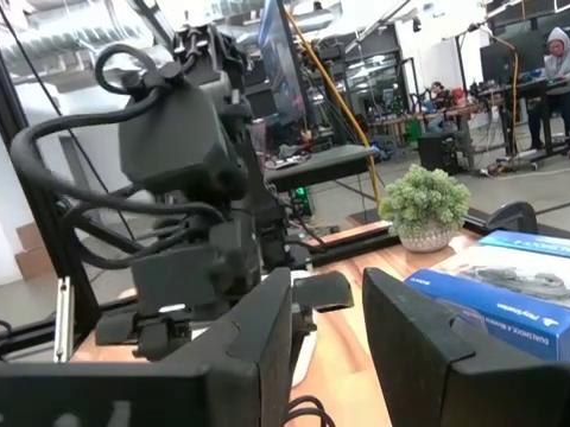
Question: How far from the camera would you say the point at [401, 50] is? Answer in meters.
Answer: It's 4.68 m away.

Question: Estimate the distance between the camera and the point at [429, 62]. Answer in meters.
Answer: It's about 4.66 m away.

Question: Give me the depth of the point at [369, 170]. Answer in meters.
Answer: It's about 1.17 m away.

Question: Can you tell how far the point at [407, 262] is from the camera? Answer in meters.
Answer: Estimated at 0.63 m.

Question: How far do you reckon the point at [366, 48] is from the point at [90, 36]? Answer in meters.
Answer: approx 3.01 m

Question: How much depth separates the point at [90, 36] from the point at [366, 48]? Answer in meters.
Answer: The point at [366, 48] is farther by 1.24 m.

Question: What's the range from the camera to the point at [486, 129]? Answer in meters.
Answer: The depth is 3.86 m.

